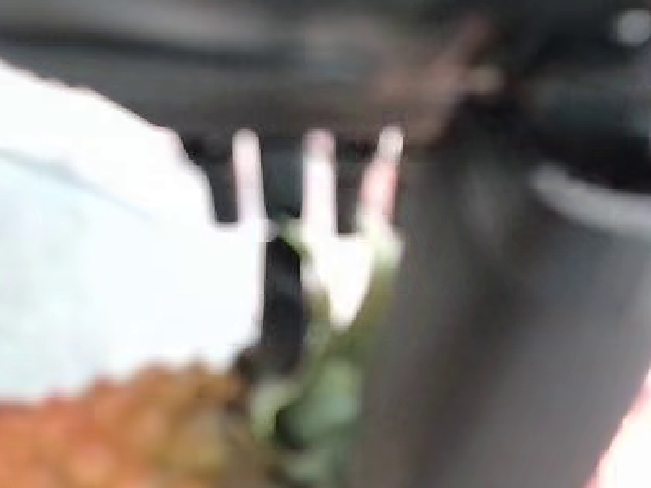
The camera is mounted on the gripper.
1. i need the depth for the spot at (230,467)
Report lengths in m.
~0.116 meters
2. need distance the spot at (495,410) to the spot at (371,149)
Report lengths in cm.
~6.4 centimeters
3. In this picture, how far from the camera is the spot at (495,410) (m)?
~0.066 meters
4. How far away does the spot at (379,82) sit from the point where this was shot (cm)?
~6.2 centimeters
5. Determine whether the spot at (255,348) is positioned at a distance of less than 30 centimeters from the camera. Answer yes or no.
Yes
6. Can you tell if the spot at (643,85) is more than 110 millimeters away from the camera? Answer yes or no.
No
